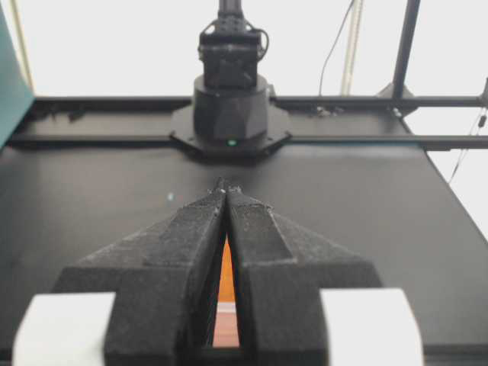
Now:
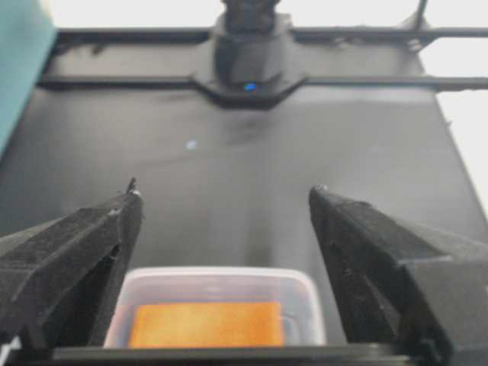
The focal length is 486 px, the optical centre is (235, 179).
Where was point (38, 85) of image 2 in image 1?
[10, 144]
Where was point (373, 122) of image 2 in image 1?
[362, 175]
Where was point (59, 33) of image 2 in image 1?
[35, 101]
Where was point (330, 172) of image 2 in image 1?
[321, 221]
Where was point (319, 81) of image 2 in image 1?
[304, 141]
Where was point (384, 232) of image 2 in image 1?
on the gripper
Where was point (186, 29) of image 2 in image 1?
[167, 97]
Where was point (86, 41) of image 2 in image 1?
[64, 109]
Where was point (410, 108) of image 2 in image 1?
[399, 163]
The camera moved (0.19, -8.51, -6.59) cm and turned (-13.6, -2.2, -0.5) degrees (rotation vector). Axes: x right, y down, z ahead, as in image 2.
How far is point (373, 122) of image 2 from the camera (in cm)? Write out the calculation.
Match in image 1: (362, 175)
Lens distortion: small
With the camera's turn undone = (362, 175) rotated by (13.6, 2.2, 0.5) degrees = (387, 58)
Disparity in y = 58 - 122 = -64 px
Pixels from centre = 58 - 179 = -121 px
Depth = (focal length * move down - pixels from centre * move ahead) / disparity = (486 * (-8.51) - (-121) * (-6.59)) / (-64) = (-4135.86 - 797.39) / (-64) = -4933.25 / (-64) = 77.1 cm
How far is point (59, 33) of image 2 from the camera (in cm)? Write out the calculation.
Match in image 1: (35, 101)
Lens distortion: small
With the camera's turn undone = (35, 101) rotated by (13.6, 2.2, 0.5) degrees = (45, -24)
Disparity in y = -24 - 33 = -57 px
Pixels from centre = -24 - 179 = -203 px
Depth = (focal length * move down - pixels from centre * move ahead) / disparity = (486 * (-8.51) - (-203) * (-6.59)) / (-57) = (-4135.86 - 1337.77) / (-57) = -5473.63 / (-57) = 96.0 cm
